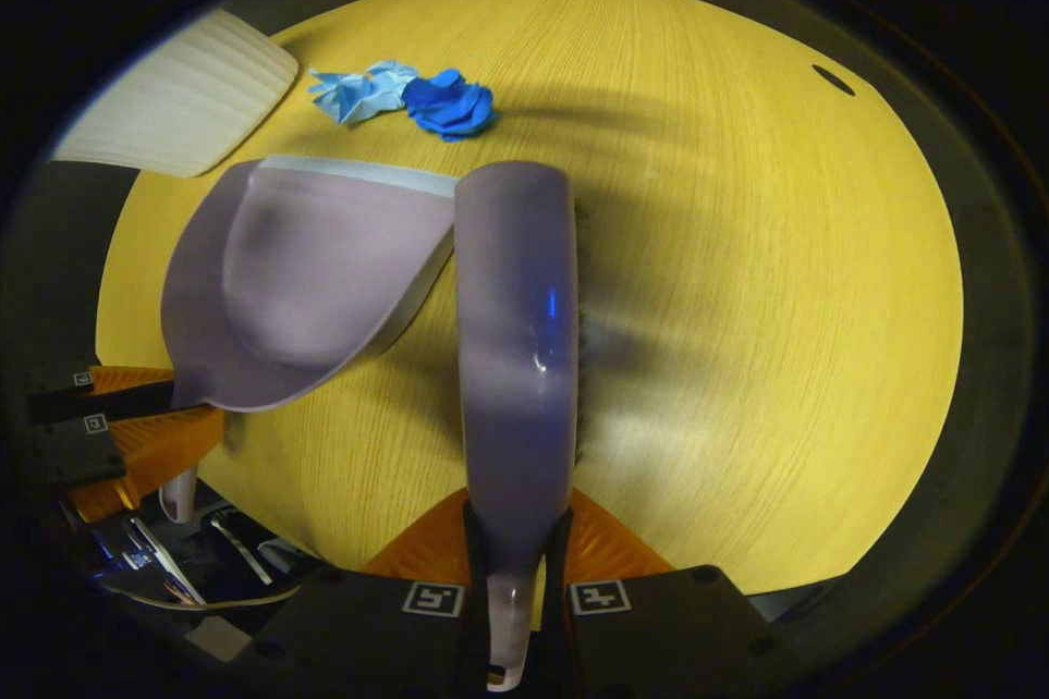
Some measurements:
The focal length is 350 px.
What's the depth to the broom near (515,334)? 9.7 cm
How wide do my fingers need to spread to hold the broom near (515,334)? 3.5 cm
